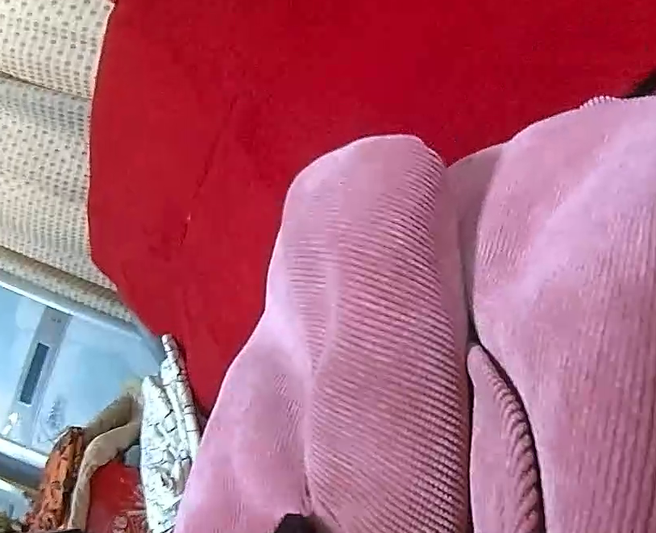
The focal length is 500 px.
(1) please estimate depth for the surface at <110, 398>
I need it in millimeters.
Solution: 1360 mm
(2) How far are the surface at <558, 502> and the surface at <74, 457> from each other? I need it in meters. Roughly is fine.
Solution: 1.10 m
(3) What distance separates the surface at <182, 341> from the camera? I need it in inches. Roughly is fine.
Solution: 34 in
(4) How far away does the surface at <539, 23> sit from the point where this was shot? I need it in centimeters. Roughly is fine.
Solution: 23 cm
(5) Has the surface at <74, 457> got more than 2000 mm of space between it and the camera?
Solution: no
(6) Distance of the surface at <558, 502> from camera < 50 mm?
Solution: no
